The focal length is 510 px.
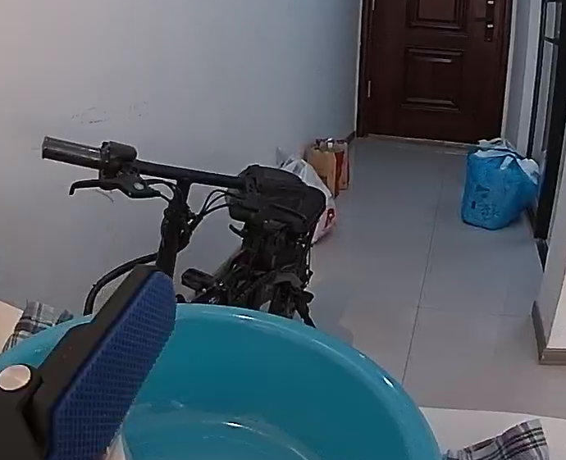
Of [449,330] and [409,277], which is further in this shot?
[409,277]

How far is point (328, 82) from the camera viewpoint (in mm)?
3194

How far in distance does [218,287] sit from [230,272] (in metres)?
0.077

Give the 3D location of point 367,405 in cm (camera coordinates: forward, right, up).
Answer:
(36.2, 5.7, -13.4)

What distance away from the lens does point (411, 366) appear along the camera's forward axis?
63.36 inches

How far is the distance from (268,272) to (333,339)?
94.7 centimetres

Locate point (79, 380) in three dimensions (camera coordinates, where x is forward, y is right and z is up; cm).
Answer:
(8.3, -3.7, -2.8)

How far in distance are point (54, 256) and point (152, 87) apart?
0.587 metres

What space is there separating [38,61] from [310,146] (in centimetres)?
214.0

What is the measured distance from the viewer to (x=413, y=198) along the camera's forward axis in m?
2.937

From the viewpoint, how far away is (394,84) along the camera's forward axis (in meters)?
3.929

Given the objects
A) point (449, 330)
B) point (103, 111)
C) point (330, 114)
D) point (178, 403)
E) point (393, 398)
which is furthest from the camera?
point (330, 114)

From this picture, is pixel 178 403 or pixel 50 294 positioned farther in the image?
pixel 50 294

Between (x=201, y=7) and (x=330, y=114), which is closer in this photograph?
(x=201, y=7)

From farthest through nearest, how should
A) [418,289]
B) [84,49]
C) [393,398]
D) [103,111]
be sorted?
[418,289]
[103,111]
[84,49]
[393,398]

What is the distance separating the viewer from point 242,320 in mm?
446

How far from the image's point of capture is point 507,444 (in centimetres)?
36.1

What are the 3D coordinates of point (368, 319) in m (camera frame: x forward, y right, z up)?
(1.872, 0.310, -0.342)

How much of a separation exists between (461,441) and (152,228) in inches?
51.01

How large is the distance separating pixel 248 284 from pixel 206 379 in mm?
834

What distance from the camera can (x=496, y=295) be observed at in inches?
76.28

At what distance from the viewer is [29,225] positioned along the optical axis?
3.486ft

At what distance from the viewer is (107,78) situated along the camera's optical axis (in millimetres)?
1230
